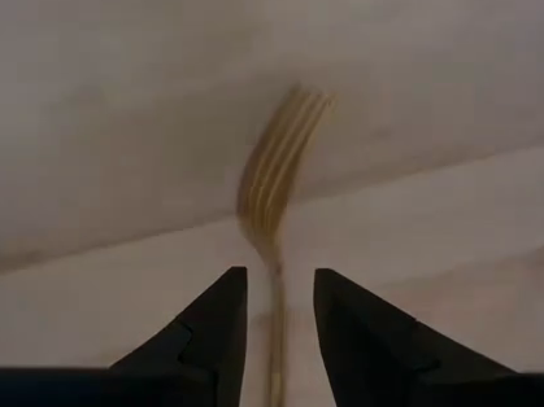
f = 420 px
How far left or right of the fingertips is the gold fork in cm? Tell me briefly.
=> Looks like 0.3 centimeters left.
